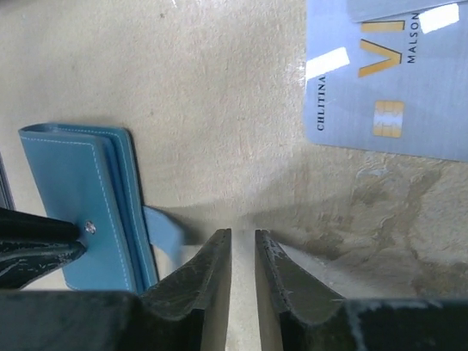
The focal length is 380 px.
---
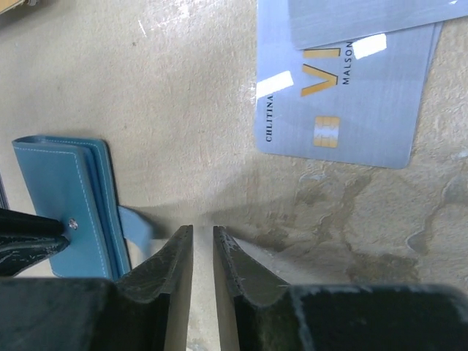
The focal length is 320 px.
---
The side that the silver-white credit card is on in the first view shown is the right.
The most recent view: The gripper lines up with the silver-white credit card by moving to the right.
